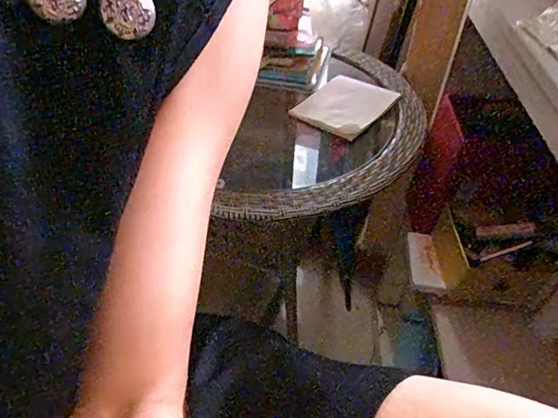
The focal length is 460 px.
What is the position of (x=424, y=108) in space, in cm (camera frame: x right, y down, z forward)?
(24.0, -16.6, 76.6)

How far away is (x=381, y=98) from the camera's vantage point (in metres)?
0.81

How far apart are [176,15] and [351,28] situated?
3.790 feet

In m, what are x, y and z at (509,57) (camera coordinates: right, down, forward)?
(0.239, -0.157, 0.482)

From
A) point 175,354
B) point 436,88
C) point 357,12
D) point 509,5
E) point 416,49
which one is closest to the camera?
point 175,354

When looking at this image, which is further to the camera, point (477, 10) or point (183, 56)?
point (477, 10)

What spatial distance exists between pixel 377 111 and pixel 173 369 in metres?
0.62

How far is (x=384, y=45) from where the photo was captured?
118.2 cm

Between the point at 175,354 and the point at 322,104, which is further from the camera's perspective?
the point at 322,104

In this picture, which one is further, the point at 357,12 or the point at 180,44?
the point at 357,12

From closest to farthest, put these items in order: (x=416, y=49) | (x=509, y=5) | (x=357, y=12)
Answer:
(x=509, y=5)
(x=416, y=49)
(x=357, y=12)

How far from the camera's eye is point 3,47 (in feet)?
0.67

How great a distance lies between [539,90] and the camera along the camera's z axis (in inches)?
16.21

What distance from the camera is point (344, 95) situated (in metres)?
0.79

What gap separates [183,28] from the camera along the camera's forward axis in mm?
196

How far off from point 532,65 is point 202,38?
0.36m

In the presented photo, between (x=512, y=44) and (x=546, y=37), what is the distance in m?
0.03

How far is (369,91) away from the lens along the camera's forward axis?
0.82 metres

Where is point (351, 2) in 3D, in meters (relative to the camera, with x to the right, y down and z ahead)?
(0.192, -0.549, 1.233)

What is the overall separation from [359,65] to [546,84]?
21.91 inches

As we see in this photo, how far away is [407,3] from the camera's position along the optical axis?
1087 millimetres

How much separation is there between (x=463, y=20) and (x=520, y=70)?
0.23 m

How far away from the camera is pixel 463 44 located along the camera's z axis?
652 mm
